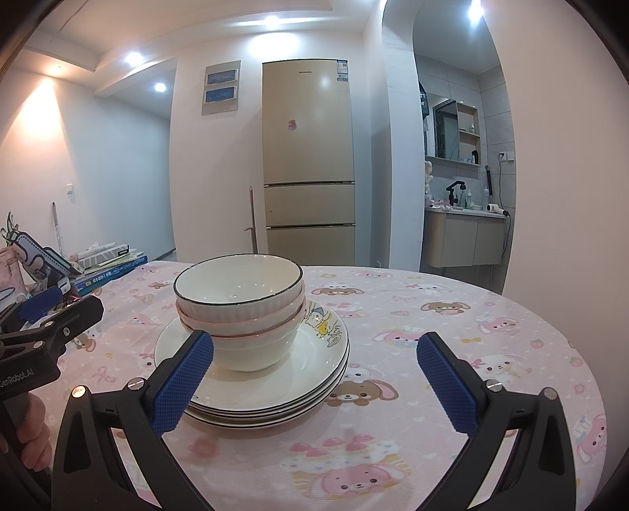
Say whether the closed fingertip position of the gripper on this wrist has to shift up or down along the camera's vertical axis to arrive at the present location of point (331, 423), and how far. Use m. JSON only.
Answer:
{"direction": "down", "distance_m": 0.104}

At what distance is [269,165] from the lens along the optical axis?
1277mm

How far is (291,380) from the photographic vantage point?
21.5cm

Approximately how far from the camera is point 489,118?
154.0 centimetres

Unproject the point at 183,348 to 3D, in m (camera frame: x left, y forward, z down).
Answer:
(0.054, 0.086, 0.036)

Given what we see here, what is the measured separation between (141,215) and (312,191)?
2.826m

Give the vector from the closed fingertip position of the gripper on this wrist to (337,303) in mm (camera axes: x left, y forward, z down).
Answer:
(-41, 282, 34)

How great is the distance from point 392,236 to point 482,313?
1201mm

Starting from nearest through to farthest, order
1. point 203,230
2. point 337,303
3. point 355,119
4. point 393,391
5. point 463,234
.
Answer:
point 393,391 → point 337,303 → point 463,234 → point 355,119 → point 203,230

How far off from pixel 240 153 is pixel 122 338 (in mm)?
1738

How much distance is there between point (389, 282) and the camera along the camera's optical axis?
19.63 inches

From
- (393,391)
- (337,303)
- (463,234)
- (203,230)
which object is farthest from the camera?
(203,230)

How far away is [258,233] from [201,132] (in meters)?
1.016

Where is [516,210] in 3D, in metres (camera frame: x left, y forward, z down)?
(-0.536, 0.459, -0.136)

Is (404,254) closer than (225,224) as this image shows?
Yes

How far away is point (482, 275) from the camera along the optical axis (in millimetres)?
2017

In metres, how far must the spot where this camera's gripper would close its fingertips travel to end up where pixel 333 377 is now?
0.085

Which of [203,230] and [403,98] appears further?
[203,230]

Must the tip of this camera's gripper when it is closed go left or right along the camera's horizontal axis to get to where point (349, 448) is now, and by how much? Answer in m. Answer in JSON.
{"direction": "right", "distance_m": 0.028}

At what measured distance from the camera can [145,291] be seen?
450mm

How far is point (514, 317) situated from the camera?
0.307 meters

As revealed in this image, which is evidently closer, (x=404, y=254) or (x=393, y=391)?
(x=393, y=391)

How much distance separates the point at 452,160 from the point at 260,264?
2.120 meters

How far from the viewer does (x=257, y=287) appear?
0.237m

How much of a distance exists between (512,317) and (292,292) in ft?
1.288

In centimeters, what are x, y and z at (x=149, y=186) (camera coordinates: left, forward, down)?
(245.1, 288.6, -113.9)

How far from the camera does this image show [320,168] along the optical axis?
1288mm
